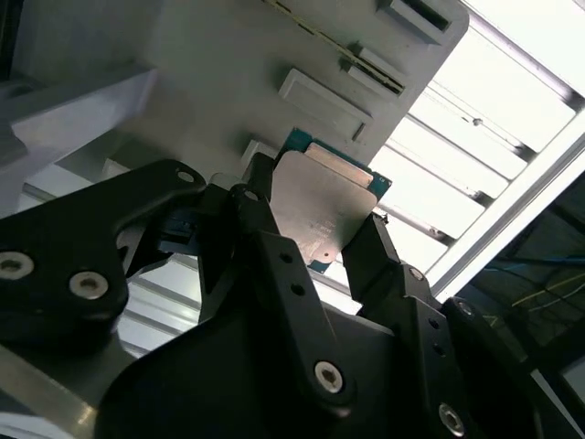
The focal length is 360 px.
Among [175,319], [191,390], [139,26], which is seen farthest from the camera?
[175,319]

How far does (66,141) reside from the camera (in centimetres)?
14.1

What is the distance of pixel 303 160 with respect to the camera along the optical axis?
133 millimetres

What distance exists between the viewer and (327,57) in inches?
8.15

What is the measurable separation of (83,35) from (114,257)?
0.193 meters

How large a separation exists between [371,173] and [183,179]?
0.234ft

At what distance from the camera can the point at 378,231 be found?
0.136 m

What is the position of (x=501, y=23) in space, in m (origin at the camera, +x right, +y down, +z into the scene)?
(0.120, -0.111, 0.205)

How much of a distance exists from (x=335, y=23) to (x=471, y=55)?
85 mm

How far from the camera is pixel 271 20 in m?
0.199

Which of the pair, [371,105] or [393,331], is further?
[371,105]

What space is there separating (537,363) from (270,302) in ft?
4.928

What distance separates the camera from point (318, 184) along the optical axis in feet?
0.451

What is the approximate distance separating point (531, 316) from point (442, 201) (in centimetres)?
144.3

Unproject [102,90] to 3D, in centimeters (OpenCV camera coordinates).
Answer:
(-8.3, -5.6, 15.8)

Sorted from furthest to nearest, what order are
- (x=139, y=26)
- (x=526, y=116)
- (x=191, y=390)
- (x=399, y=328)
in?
(x=526, y=116) > (x=139, y=26) > (x=399, y=328) > (x=191, y=390)

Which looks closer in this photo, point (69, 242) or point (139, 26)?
point (69, 242)

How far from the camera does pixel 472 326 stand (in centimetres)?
10.3

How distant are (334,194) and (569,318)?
169.2cm

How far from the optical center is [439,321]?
9.3 cm

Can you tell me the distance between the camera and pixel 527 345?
130.3cm

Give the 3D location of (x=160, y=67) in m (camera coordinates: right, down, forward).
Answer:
(-0.077, -0.088, 0.211)

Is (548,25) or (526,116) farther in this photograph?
(526,116)
